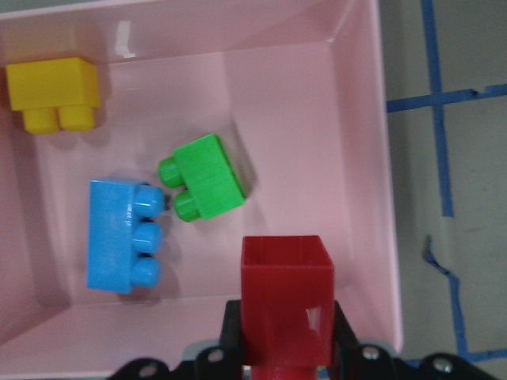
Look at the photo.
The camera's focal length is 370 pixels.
- How long is the blue block at (x=122, y=202) please? No need to be exact.
- 98 mm.
- Which is at less depth: the red block at (x=287, y=271) or the blue block at (x=122, y=202)?
- The red block.
- Would you mind estimating how wide the blue block at (x=122, y=202) is? No need to be exact.
- 60 mm.
